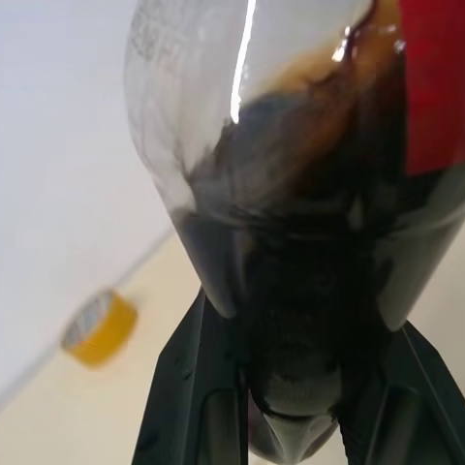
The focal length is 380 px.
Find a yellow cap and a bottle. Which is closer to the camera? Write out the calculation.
Yellow cap: pixel (104, 324), depth ≈ 41.6 cm
Bottle: pixel (320, 139), depth ≈ 6.0 cm
Depths: 6.0 < 41.6
Closer to the camera: bottle
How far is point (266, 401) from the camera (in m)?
0.070
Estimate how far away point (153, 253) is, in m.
0.519
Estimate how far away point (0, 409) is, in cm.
45.3
